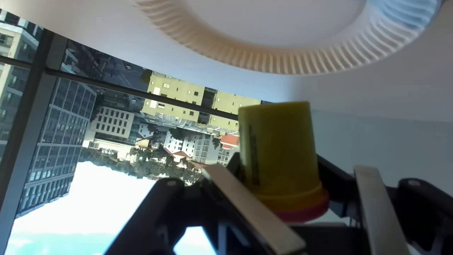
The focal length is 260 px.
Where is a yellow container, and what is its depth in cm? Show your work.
Position in the image: (279, 163)
Opposite edges: (269, 104), (289, 211)
Span in the image = sqrt((289 - 269)**2 + (211 - 104)**2) = 109 px
True span ~ 5.0 cm
Distance = focal length * true span / span in the image = 260 * 5.0 / 109 = 11.9 cm
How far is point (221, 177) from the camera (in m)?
0.112
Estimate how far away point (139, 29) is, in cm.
31.3
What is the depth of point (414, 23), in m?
0.174
